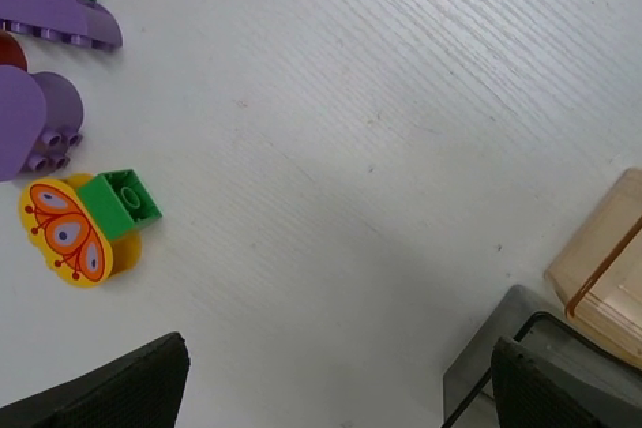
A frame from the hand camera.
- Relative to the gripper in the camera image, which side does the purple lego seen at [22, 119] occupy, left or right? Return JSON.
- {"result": "left"}
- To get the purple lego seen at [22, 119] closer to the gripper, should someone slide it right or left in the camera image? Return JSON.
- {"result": "right"}
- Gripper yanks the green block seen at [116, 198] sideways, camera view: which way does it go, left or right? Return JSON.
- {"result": "right"}
